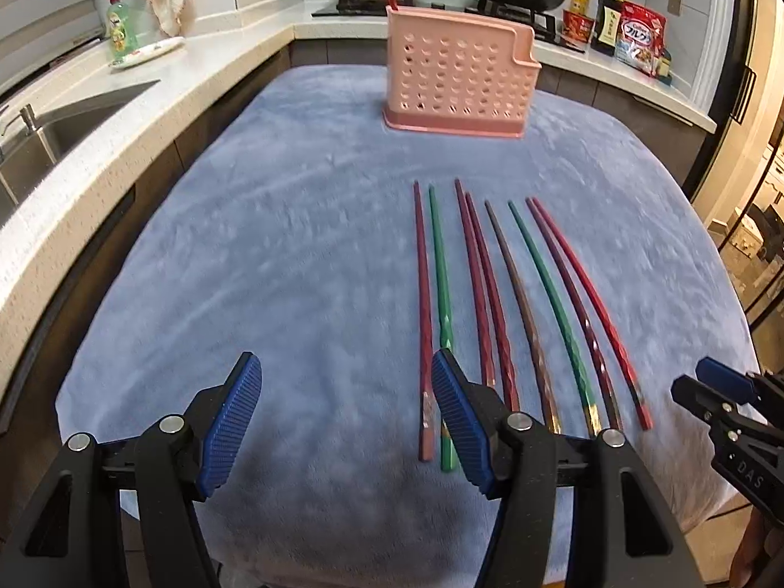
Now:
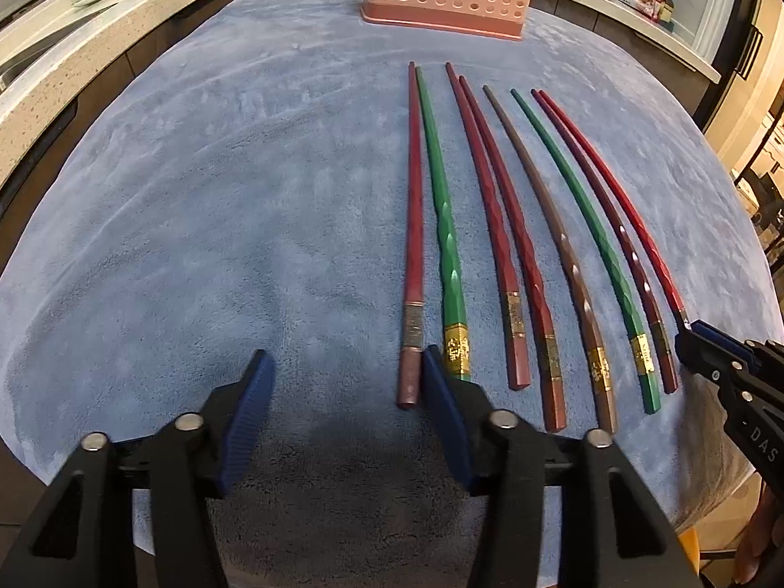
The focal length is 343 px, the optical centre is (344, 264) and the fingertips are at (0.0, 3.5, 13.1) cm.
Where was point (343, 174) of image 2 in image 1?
[375, 293]
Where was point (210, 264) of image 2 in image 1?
[280, 360]
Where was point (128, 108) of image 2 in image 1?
[188, 207]
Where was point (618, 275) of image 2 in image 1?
[577, 361]
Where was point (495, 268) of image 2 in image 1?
[480, 363]
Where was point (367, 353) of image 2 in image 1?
[390, 423]
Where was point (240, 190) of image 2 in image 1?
[299, 304]
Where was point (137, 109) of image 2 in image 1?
[197, 211]
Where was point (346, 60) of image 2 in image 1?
[374, 179]
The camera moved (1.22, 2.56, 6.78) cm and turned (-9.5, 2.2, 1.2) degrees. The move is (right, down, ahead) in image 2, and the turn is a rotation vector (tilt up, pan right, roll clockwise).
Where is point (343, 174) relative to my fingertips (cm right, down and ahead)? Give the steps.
Same point in image 1: (375, 293)
Lens distortion: small
Corrected for the turn = (375, 293) rotated by (9.5, -2.2, -1.2) degrees = (362, 235)
Parallax in y = 235 - 174 = 61 px
Pixels from centre = 235 - 264 = -29 px
Depth = (focal length · move down - pixels from centre · move ahead) / parallax = (343 · 2.56 - (-29) · 6.78) / 61 = (878.08 - (-196.62)) / 61 = 1074.7 / 61 = 17.6 cm
Right of the camera ≈ 0.0 cm
Down from the camera ≈ -4.8 cm
Offset = (right, down, depth) - fingertips = (0.0, -4.8, 17.6) - (0.0, 3.5, 13.1) = (0.0, -8.3, 4.5) cm
Between the fingers? no
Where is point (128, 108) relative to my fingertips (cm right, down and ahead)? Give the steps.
Same point in image 1: (188, 207)
Lens distortion: too large to triangulate
Depth by eye ≈ 21.6 cm
Right of the camera ≈ -17.5 cm
Down from the camera ≈ -12.7 cm
Offset = (right, down, depth) - fingertips = (-17.5, -12.7, 21.6) - (0.0, 3.5, 13.1) = (-17.5, -16.2, 8.5) cm
Between the fingers? no
